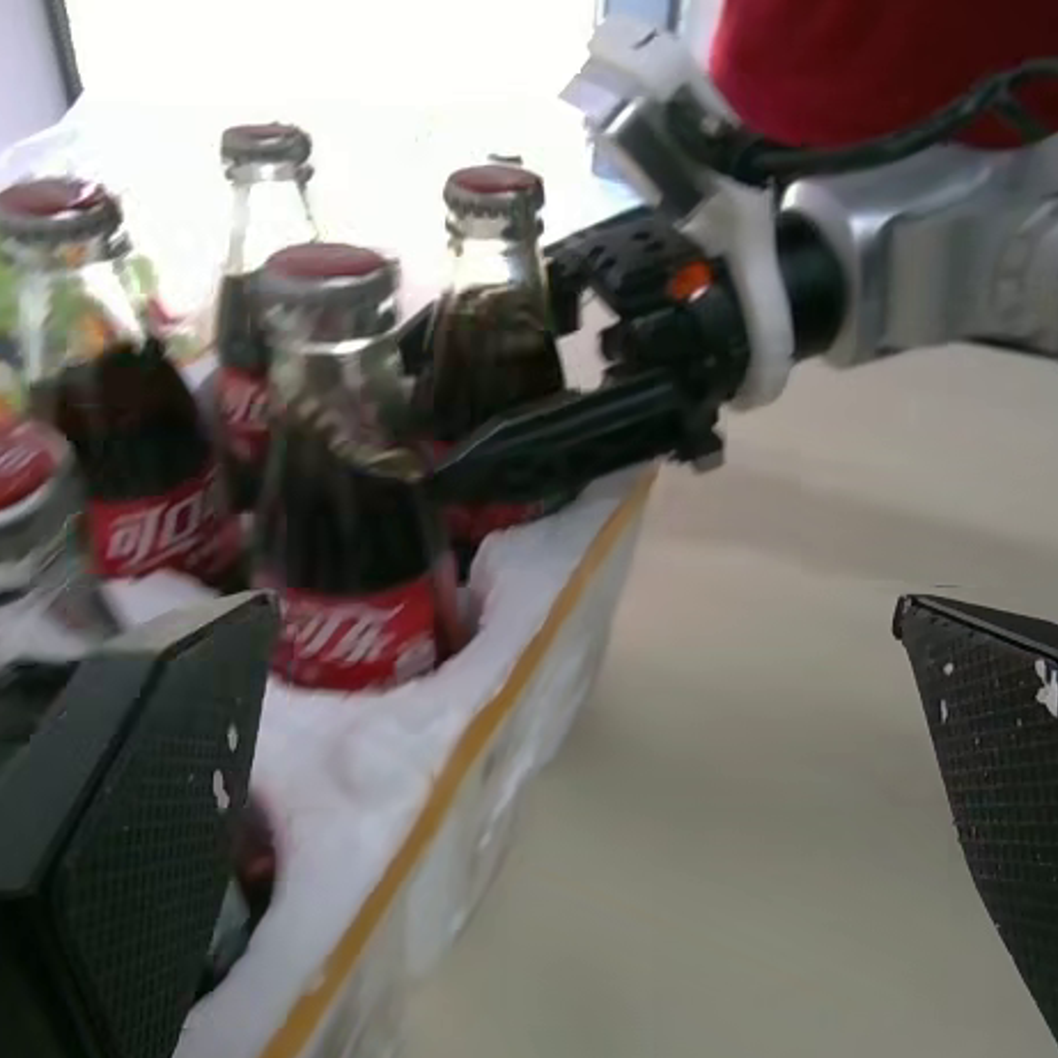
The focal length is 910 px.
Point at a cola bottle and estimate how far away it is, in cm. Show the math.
Location: (106, 384)
Edges: (24, 181), (177, 568)
Size in pixels = √((177 - 24)² + (568 - 181)²) = 416 px
Physical size ≈ 10.0 cm
Depth = focal length × physical size / size in pixels = 910 × 10.0 / 416 = 21.9 cm
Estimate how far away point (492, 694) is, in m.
0.205
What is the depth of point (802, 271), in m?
0.263
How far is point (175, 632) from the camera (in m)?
0.081
